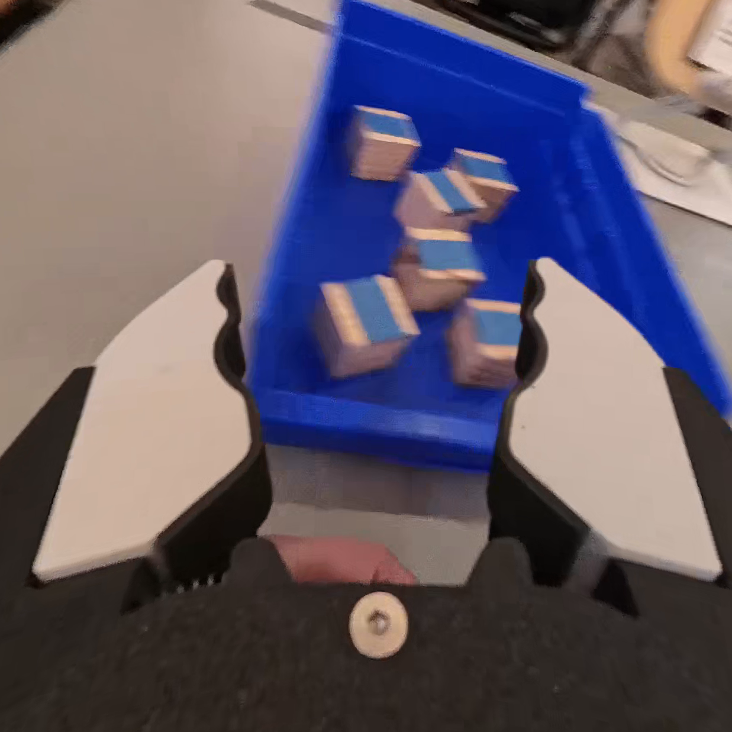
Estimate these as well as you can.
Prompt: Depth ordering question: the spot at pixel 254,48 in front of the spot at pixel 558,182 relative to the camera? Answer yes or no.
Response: no

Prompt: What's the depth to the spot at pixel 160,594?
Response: About 7.0 centimeters from the camera.

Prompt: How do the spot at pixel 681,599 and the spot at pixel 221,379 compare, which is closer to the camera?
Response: Going with the spot at pixel 681,599.

